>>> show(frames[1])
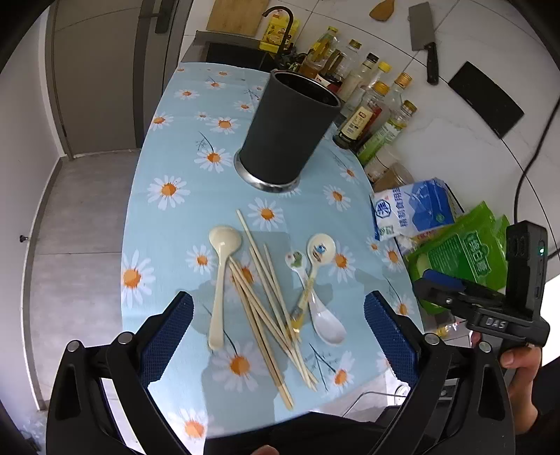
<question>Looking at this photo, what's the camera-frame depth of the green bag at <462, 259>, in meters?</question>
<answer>0.282</answer>
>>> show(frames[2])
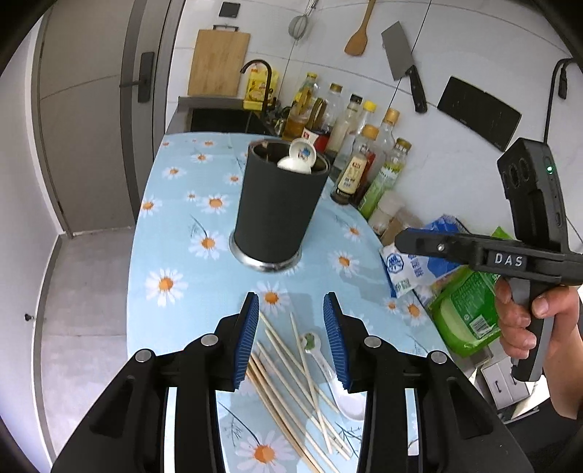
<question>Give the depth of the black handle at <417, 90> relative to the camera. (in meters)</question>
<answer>0.348</answer>
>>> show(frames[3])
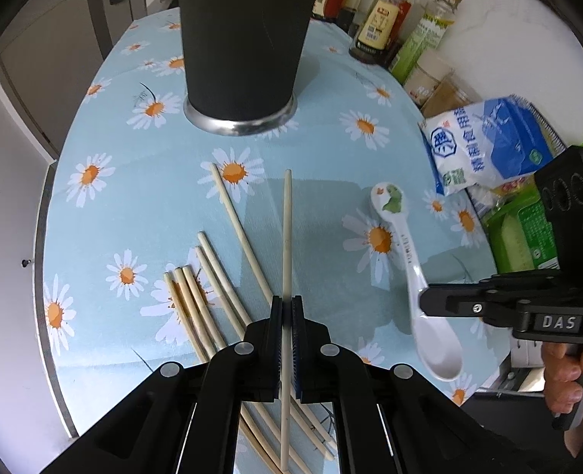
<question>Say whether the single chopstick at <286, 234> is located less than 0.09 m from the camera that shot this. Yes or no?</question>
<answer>no</answer>
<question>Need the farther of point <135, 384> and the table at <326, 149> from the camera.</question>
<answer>table at <326, 149></answer>
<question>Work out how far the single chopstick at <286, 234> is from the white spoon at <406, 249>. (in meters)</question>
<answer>0.079</answer>
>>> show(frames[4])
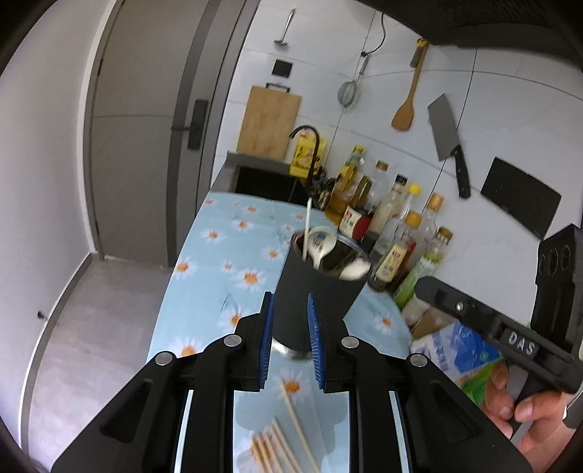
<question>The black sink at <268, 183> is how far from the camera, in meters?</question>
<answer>1.130</answer>
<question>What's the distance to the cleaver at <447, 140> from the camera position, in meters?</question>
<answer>0.404</answer>
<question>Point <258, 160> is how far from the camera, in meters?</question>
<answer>1.116</answer>
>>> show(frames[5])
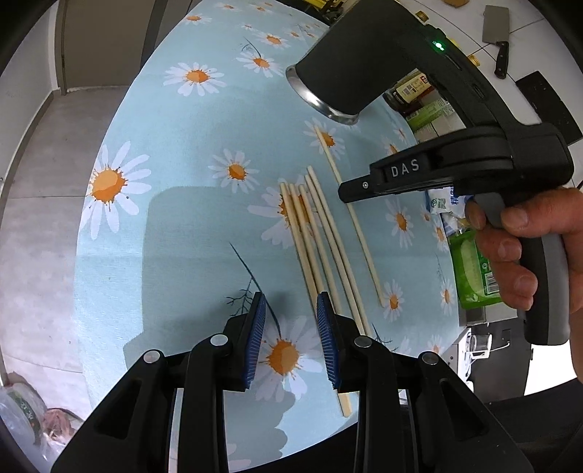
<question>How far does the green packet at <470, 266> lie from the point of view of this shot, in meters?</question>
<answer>0.301</answer>
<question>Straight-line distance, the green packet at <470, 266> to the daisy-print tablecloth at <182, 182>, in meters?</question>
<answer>0.424</answer>
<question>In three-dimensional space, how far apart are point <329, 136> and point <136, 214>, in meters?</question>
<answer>0.201</answer>
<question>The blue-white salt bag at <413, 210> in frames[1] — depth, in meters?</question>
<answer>0.368</answer>
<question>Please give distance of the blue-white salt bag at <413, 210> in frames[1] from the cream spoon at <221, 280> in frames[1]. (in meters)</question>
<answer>0.369</answer>
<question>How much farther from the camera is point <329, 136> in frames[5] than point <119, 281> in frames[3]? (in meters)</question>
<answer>0.084</answer>
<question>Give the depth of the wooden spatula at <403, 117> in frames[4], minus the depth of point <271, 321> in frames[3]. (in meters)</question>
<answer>0.469</answer>
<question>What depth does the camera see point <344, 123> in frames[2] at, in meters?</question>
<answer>0.528</answer>
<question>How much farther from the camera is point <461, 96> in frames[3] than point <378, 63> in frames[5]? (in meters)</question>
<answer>0.035</answer>
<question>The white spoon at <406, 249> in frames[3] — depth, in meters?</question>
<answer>0.142</answer>
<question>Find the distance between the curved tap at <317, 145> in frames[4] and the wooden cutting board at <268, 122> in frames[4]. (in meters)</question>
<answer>0.281</answer>
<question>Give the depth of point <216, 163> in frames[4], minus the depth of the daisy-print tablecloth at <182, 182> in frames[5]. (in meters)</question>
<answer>0.996</answer>
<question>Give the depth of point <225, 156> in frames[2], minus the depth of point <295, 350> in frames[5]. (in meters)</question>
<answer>0.423</answer>
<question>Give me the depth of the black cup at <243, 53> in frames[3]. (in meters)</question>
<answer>0.130</answer>
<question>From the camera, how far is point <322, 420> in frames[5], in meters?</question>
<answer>0.131</answer>
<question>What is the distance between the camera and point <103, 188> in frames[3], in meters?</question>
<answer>0.160</answer>
